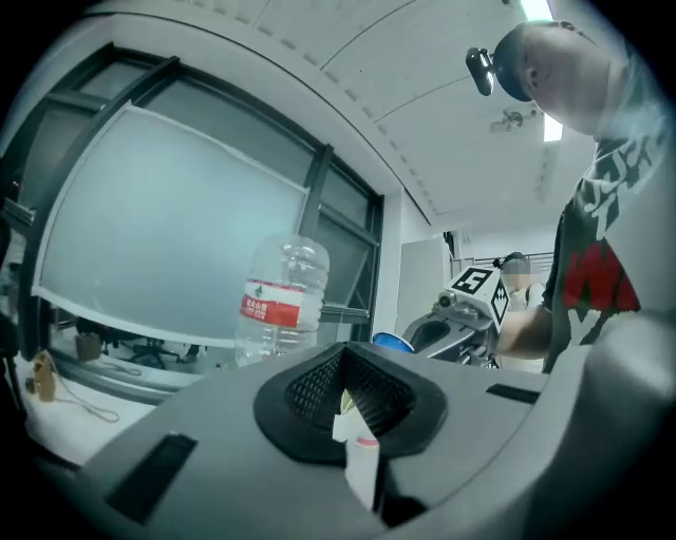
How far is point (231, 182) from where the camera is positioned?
846mm

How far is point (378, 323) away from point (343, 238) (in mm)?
891

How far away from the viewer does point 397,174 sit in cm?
162.4

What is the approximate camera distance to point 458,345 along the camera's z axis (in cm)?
15.6

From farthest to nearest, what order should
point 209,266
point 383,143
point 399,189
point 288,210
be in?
point 399,189 > point 383,143 > point 288,210 > point 209,266

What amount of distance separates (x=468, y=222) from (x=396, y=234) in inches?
58.54

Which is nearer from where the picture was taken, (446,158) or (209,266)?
(209,266)

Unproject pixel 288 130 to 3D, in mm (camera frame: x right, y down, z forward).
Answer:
(-442, -1234, 1130)

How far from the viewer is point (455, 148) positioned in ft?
4.031

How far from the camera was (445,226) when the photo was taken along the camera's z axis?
7.533 ft

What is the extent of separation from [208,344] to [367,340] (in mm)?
1317

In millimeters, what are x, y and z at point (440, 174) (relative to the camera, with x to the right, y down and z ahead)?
(1284, -1175, 1632)

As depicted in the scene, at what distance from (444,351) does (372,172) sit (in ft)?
6.034

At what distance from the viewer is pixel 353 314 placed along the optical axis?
1.416m

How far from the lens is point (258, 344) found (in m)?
0.353

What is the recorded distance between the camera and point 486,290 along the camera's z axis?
0.162m

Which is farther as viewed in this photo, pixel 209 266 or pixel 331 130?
pixel 331 130

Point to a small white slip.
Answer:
(358, 454)
